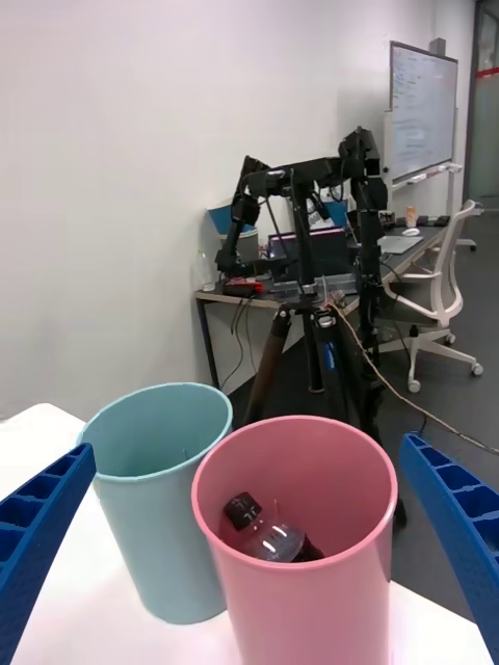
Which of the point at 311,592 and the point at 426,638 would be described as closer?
the point at 311,592

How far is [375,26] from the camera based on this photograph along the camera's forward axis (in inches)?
121.12

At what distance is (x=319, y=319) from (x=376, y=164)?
315 millimetres

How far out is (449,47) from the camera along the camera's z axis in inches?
176.24

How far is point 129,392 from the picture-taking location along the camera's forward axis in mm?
1833

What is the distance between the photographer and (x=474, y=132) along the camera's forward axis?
5.70 metres

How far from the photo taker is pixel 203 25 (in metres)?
1.81

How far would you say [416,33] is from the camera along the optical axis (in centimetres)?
369.8

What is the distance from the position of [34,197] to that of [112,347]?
0.64m

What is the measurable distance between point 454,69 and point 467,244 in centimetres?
174.4

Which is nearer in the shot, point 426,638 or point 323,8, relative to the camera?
point 426,638

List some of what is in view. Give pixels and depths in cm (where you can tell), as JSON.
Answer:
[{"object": "PET bottle", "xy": [267, 533], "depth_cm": 39.1}, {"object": "light blue bin", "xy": [156, 488], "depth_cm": 36.5}, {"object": "pink bin", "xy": [297, 561]}, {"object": "whiteboard", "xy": [422, 109], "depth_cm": 334.1}, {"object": "tripod", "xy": [312, 322], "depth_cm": 88.6}]

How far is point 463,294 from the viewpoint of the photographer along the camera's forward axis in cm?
336.0

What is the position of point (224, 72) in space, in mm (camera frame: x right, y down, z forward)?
(-103, -1271, 1947)

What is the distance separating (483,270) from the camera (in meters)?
3.81

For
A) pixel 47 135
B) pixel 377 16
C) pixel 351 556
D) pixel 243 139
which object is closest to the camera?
pixel 351 556

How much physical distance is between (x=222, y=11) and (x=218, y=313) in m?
1.43

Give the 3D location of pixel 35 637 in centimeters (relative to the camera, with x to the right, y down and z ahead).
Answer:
(-24.0, 34.6, 46.2)
